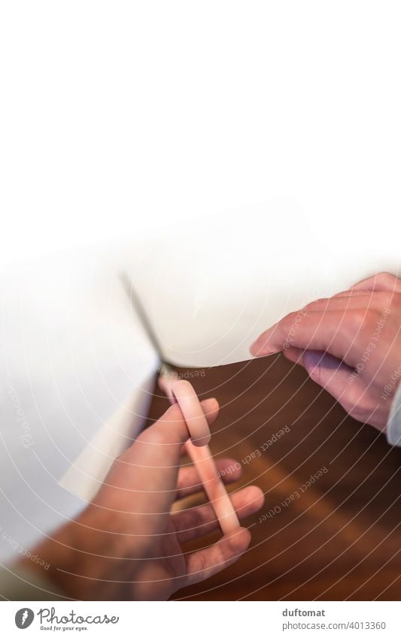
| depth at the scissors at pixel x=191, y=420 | 26.9 inches |
